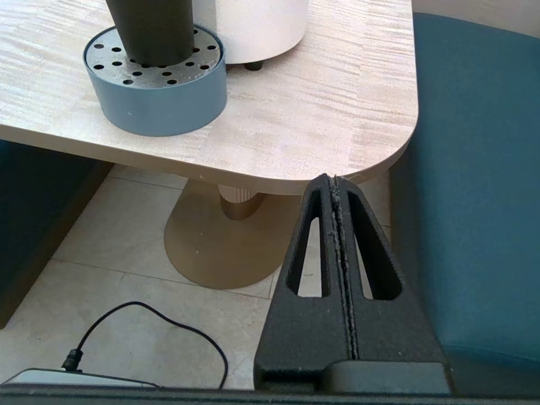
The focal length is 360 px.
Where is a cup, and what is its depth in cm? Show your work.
Location: (150, 28)
Endpoints: (118, 33), (193, 33)
Size in the image = 193 - 118 = 75 px
Real size ≈ 6.0 cm
Distance = focal length · real size / size in the image = 360 · 6.0 / 75 = 28.8 cm
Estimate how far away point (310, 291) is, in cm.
107.0
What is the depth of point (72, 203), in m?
1.03
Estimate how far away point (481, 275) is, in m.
0.62
